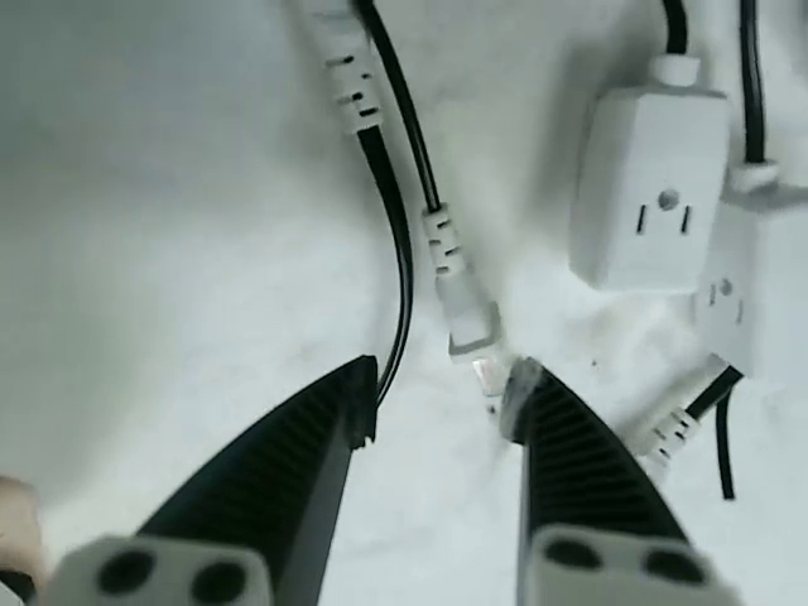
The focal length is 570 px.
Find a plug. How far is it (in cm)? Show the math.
Pixel: (658, 145)
Edges: (627, 290), (676, 56)
Apparent size = √((676 - 627)² + (290 - 56)²) = 239 px
Real size ≈ 5.5 cm
Distance = focal length · real size / apparent size = 570 · 5.5 / 239 = 13.1 cm
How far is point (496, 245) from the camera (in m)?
0.16
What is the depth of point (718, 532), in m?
0.22
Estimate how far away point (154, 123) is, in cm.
12.9
